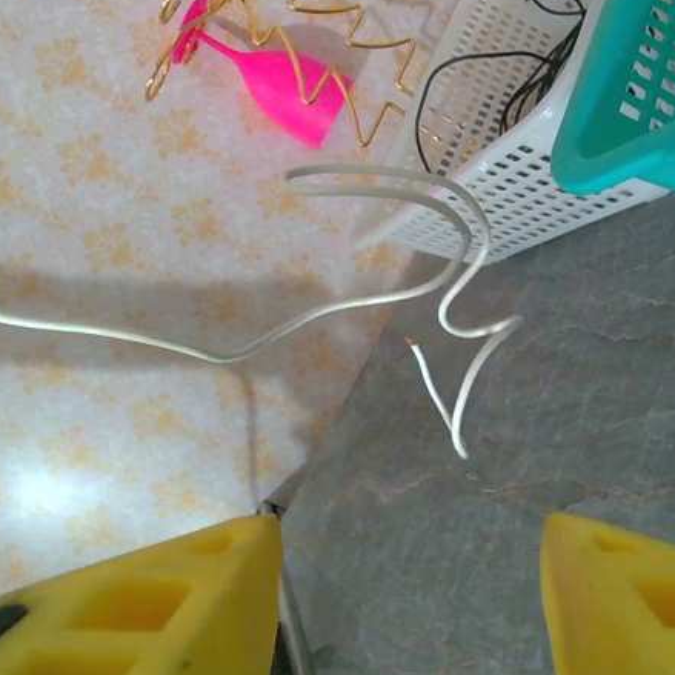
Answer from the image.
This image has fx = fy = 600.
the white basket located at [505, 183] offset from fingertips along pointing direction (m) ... 0.254
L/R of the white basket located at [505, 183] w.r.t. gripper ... right
